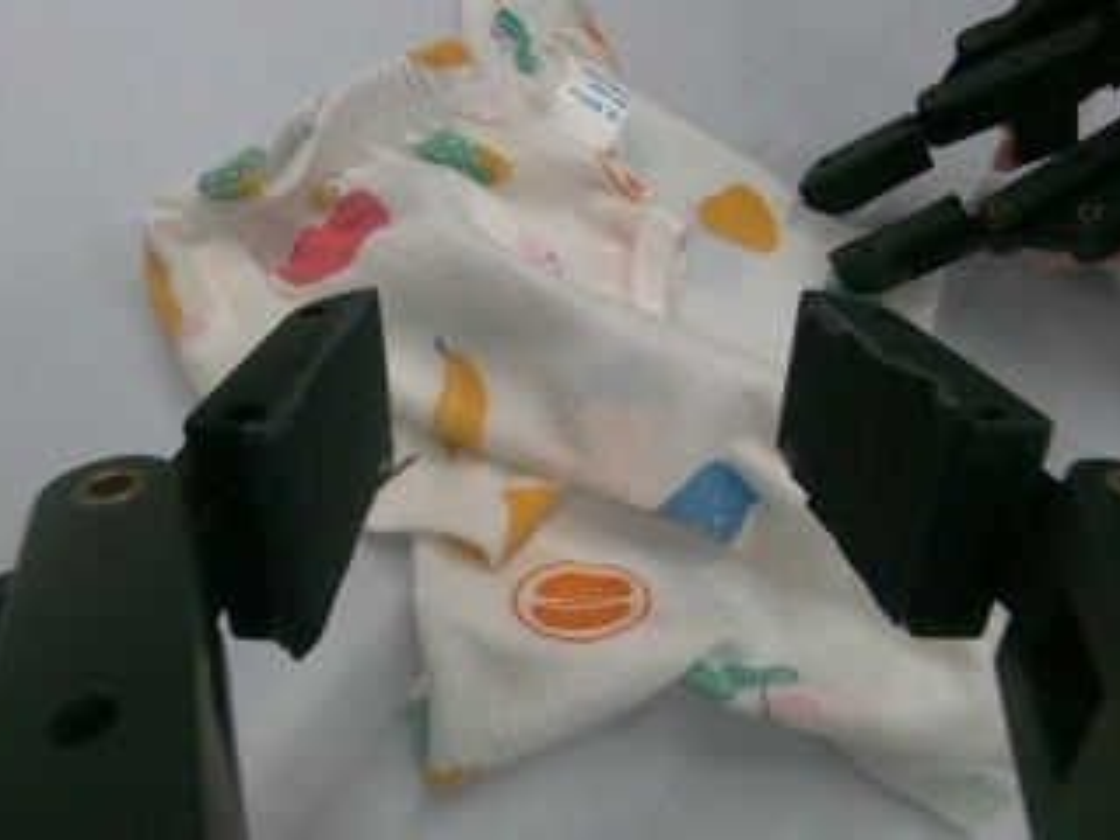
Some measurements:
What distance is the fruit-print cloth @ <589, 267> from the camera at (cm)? roughly 20.5 cm
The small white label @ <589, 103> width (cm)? roughly 2.0 cm
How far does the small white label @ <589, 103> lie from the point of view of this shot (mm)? roughly 214 mm
